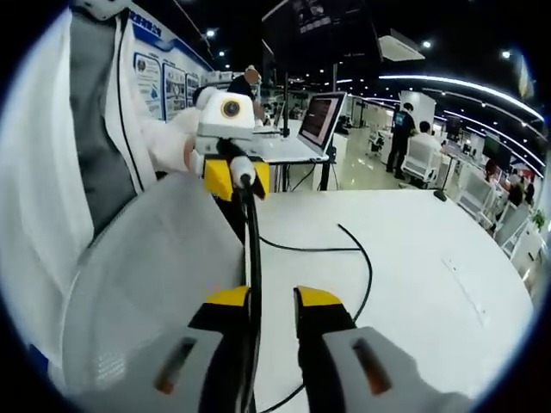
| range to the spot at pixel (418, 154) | 191cm. |
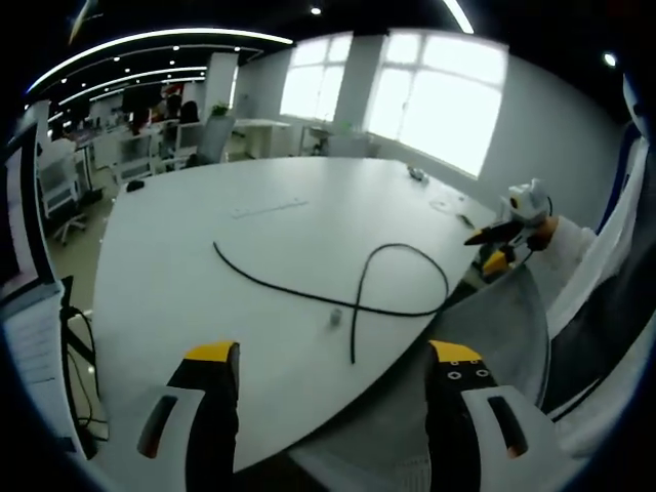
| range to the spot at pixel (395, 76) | 204cm. |
